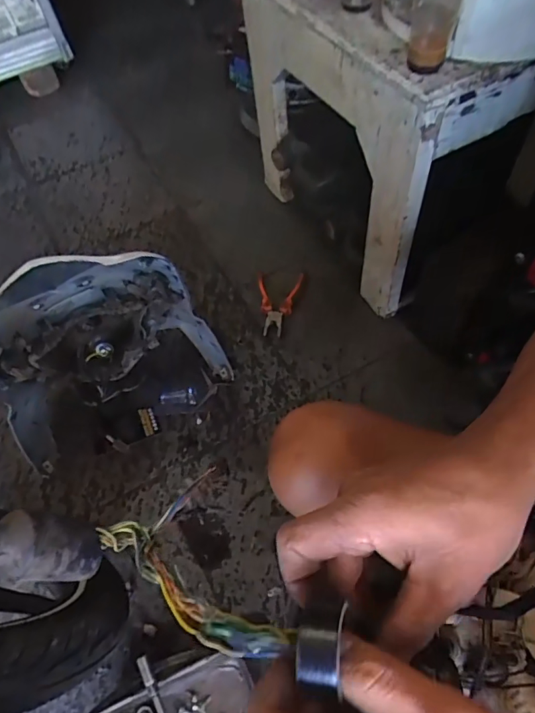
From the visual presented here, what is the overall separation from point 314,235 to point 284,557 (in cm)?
83.7

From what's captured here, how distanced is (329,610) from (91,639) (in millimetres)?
363

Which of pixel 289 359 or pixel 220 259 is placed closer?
pixel 289 359

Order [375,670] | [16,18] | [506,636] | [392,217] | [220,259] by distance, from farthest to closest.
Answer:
1. [16,18]
2. [220,259]
3. [392,217]
4. [506,636]
5. [375,670]

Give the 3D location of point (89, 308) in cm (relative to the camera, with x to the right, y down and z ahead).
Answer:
(-30.8, -8.1, 82.3)

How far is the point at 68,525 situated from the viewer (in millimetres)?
313

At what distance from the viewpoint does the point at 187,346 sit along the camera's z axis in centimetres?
93.1

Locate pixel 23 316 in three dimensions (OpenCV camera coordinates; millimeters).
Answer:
(-385, -61, 754)

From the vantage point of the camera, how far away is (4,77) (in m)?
1.421

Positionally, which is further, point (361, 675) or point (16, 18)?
point (16, 18)

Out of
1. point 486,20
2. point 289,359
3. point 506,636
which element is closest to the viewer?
point 506,636

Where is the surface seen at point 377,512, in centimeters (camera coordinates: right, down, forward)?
(5.1, 7.2, 21.2)

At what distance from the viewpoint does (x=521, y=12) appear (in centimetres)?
57.4

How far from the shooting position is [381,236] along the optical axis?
30.28 inches

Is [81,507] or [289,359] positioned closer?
[81,507]

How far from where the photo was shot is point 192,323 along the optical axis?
882 millimetres

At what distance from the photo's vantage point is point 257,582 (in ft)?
2.264

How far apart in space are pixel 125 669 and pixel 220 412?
0.418 metres

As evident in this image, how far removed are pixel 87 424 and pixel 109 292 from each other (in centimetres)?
24.0

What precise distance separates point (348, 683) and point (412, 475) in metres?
0.094

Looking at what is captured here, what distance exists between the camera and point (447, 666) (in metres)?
0.260

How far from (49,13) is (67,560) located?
5.258 ft

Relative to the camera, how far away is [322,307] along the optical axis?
3.144ft
